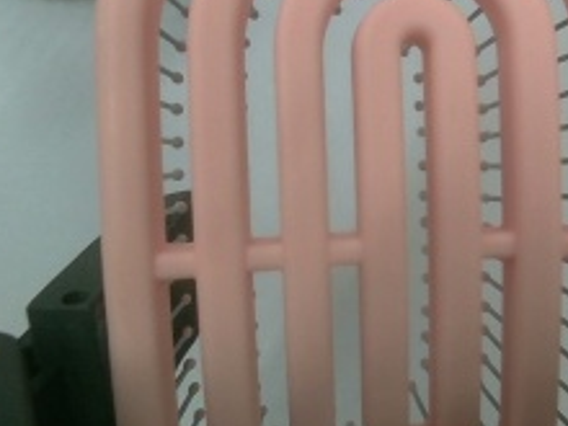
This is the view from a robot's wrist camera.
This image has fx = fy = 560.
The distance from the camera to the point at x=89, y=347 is 3 inches.
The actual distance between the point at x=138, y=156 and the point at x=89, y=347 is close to 1 inch.
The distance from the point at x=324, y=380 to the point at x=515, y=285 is 1 inch.
